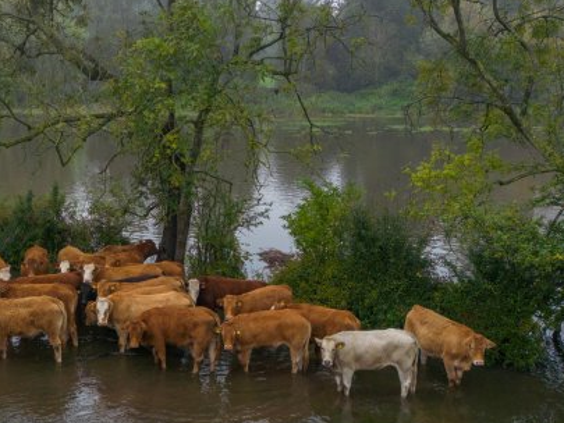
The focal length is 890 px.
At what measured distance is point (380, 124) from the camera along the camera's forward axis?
52608 millimetres

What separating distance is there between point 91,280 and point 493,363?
6768 mm

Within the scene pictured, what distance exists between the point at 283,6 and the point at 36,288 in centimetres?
702

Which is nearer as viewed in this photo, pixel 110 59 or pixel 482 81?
pixel 482 81

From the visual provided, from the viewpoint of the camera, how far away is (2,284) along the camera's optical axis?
14.1 metres

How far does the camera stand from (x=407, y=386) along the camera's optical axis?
12.3 m

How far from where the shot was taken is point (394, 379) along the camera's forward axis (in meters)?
13.3

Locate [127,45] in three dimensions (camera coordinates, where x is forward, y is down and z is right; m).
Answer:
(17.12, -3.24, -3.01)

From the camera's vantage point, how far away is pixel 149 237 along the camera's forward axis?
21444mm

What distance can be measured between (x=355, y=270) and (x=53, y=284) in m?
5.05

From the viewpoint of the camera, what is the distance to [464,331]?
42.2 ft

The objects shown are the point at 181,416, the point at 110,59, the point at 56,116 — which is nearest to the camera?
the point at 181,416

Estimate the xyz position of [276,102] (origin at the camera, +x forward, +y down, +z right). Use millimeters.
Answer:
(18876, -2317, -132)

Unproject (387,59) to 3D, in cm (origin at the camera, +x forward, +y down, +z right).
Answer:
(6358, -1079, 742)

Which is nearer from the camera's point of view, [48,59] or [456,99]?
[456,99]

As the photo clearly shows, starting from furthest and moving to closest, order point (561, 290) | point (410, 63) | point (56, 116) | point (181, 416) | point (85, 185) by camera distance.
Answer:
point (410, 63), point (85, 185), point (56, 116), point (561, 290), point (181, 416)

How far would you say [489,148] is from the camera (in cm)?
3372

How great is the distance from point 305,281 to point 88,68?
673 centimetres

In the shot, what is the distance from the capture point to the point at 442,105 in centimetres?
1693

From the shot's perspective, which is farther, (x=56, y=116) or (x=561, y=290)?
(x=56, y=116)

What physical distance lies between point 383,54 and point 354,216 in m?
48.5

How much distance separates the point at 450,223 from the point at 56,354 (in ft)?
20.9

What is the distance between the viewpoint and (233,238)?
720 inches
